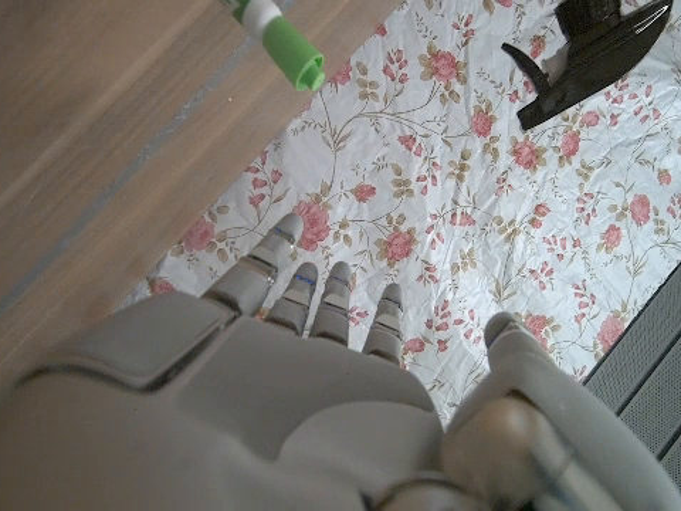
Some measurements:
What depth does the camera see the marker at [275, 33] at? 14.2 cm.
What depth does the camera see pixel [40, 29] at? 17.2 cm.
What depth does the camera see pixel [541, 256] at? 65.6 cm.
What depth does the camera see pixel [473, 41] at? 61.4 cm.
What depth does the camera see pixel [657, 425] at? 106.4 cm.
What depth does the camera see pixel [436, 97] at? 61.4 cm.
